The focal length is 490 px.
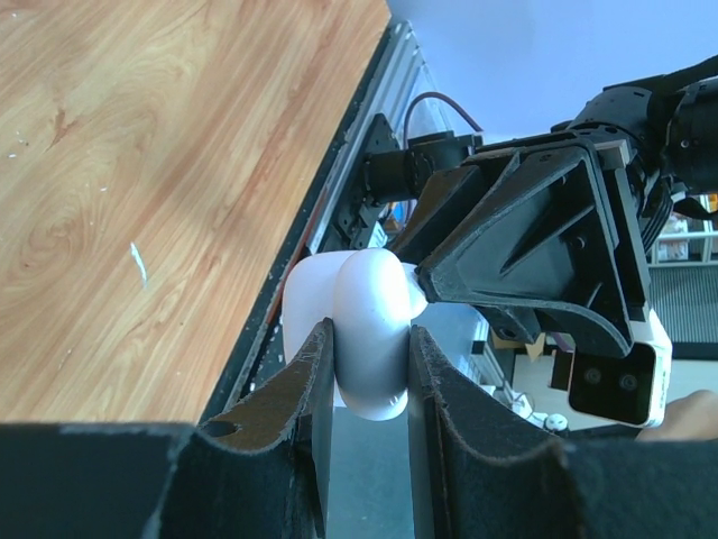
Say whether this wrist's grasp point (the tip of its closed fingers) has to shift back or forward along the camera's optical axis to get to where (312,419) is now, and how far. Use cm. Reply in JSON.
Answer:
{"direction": "back", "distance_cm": 6.8}

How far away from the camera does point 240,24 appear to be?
44.7 centimetres

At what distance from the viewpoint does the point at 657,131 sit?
0.246 meters

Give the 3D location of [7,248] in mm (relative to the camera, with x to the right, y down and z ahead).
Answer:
(-198, -12, 279)

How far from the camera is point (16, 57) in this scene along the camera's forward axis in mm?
288

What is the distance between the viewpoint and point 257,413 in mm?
80

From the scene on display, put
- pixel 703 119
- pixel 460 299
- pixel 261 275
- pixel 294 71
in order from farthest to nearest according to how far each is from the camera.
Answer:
pixel 294 71 → pixel 261 275 → pixel 703 119 → pixel 460 299

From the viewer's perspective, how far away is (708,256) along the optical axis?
3.852 m

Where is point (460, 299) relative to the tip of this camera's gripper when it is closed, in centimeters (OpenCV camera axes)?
(2.9, -0.9, 0.9)

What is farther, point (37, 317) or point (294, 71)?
point (294, 71)

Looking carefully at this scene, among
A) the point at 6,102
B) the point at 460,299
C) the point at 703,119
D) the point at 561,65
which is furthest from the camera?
the point at 561,65

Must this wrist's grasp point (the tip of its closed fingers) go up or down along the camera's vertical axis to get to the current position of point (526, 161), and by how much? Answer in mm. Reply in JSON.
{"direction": "up", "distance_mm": 61}

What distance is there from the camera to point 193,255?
389 mm

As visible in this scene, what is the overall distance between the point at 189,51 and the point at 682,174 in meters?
0.362

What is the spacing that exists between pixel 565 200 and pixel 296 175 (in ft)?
1.174

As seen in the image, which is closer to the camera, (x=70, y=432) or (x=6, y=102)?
(x=70, y=432)

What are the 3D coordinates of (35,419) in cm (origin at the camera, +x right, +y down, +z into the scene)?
(-18.8, 8.7, 28.6)

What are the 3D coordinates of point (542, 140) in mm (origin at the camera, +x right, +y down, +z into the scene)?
(78, -55, 203)

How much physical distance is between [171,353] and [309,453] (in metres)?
0.321

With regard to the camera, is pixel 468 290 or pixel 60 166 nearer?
pixel 468 290

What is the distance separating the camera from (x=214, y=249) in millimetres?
408

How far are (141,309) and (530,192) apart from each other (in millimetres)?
286

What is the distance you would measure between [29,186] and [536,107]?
0.764 m

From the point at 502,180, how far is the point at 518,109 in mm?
731

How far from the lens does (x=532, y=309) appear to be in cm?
24.0

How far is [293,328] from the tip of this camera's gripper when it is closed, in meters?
0.030

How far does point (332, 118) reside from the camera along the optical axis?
57.0cm
